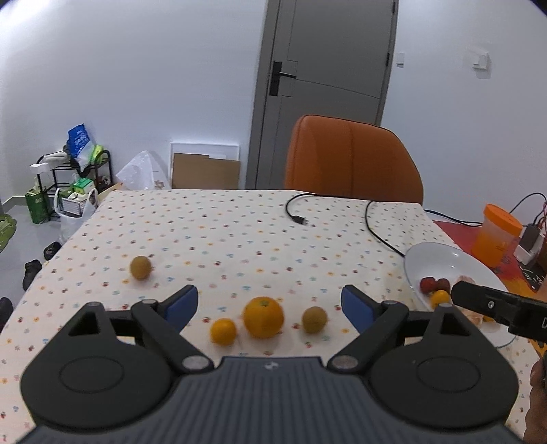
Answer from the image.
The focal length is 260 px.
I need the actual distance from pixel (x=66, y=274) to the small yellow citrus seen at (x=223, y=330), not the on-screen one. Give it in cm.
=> 22.0 centimeters.
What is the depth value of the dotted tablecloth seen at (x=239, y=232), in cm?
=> 37.3 centimeters.
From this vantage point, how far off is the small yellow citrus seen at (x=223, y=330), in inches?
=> 8.1 inches.
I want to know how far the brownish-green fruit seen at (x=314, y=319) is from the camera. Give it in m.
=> 0.230 meters.
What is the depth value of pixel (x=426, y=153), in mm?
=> 1146 millimeters.
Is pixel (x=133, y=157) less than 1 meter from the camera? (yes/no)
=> No.
